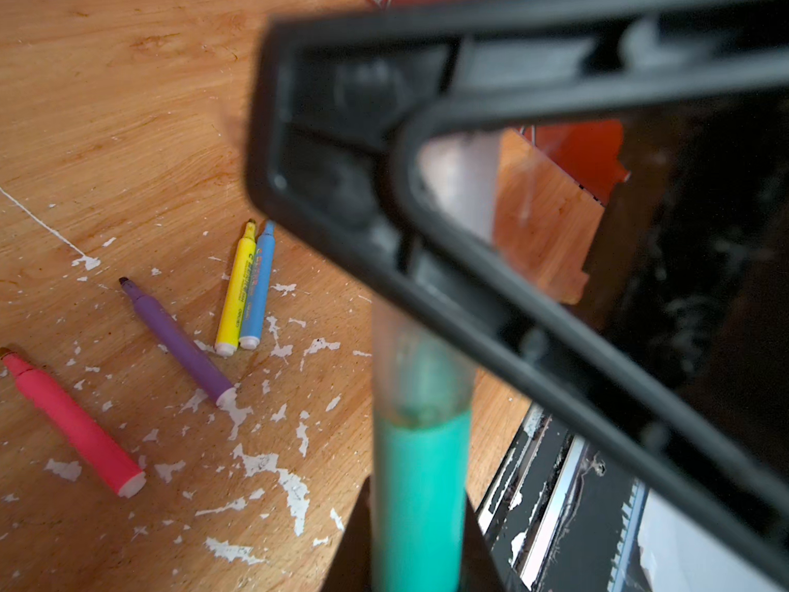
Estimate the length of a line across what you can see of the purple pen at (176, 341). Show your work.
True size: about 11.6 cm
Edges: (120, 278), (223, 394)
Size in the image = sqrt((223 - 120)^2 + (394 - 278)^2) = 155 px
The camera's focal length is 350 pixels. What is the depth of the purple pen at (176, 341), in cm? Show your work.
Depth = focal length * true size / size in the image = 350 * 11.6 / 155 = 26.2 cm
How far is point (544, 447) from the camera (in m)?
0.327
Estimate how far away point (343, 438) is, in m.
0.271
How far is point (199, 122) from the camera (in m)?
0.366
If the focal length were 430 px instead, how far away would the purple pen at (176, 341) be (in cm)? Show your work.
Depth = focal length * true size / size in the image = 430 * 11.6 / 155 = 32.2 cm
